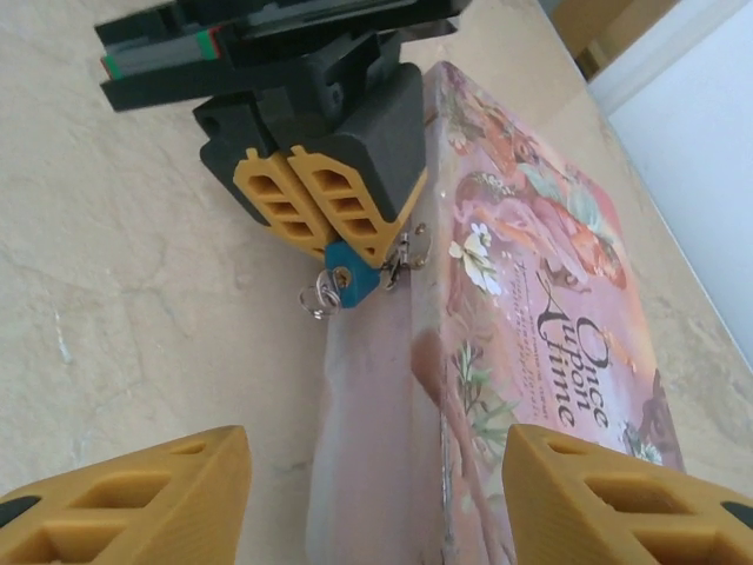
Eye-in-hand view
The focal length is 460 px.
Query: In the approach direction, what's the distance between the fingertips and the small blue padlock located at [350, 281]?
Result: 8.5 cm or so.
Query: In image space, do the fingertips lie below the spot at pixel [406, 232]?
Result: Yes.
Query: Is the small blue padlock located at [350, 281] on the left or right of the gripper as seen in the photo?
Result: Going by the photo, left.
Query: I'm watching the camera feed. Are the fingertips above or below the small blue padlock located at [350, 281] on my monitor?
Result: In the image, the fingertips are below the small blue padlock located at [350, 281].
